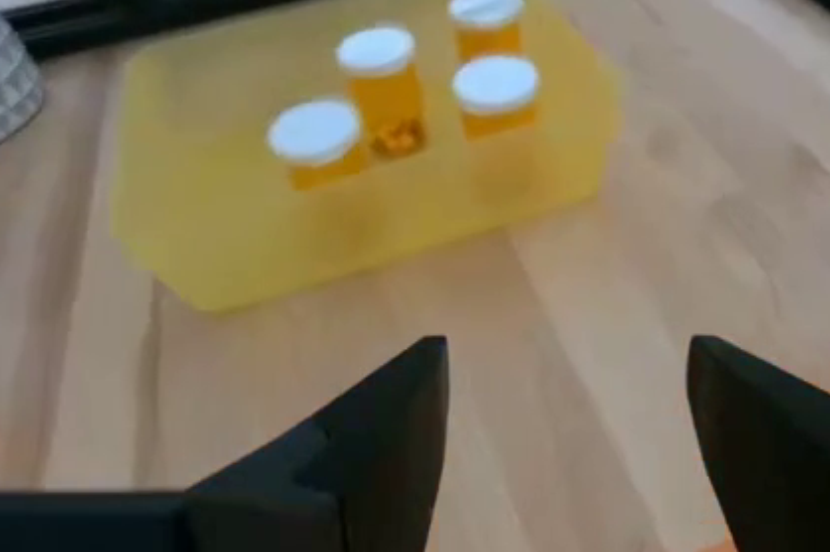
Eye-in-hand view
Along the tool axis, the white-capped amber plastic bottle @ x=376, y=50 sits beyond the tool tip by 28.6 centimeters.
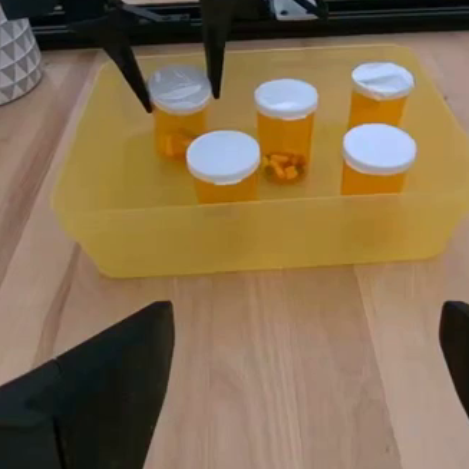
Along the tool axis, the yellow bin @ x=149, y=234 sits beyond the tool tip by 15.6 centimeters.
